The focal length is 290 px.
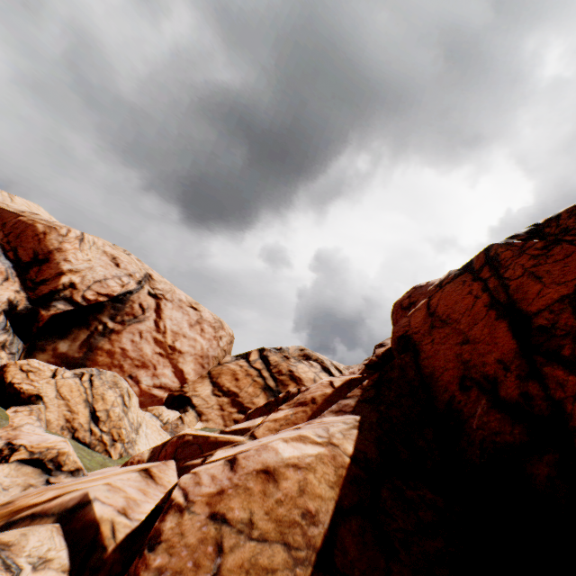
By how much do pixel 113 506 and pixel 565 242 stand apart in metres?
16.8

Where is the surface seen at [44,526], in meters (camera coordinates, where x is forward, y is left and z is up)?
(7.18, 6.07, -5.93)

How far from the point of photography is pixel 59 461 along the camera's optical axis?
1140 cm

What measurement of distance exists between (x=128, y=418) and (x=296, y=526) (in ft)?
60.7

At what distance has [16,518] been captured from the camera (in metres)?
7.52

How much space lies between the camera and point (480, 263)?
1312 centimetres

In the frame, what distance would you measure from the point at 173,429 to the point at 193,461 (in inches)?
597

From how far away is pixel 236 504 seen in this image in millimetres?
5875

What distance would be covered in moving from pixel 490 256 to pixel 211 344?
33522 mm

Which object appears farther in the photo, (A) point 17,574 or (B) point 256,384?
(B) point 256,384

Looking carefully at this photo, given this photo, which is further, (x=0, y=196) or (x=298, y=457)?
(x=0, y=196)

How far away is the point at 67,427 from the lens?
16.4 m

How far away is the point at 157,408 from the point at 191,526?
2378cm

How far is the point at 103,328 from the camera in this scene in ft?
99.5

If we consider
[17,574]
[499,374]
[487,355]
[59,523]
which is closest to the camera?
[17,574]

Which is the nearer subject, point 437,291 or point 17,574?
point 17,574

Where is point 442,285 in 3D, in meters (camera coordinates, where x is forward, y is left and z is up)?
(14.48, -7.76, 0.11)

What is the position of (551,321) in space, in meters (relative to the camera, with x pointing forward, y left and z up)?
(8.97, -8.20, -1.05)

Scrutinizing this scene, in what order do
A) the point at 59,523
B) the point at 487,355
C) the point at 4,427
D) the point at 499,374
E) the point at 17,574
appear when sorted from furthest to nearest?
the point at 4,427, the point at 487,355, the point at 499,374, the point at 59,523, the point at 17,574

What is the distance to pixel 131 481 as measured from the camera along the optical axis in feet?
30.5

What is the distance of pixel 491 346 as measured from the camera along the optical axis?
10.3 meters

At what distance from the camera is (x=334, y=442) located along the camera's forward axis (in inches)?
315

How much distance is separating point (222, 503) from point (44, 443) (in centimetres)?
1057
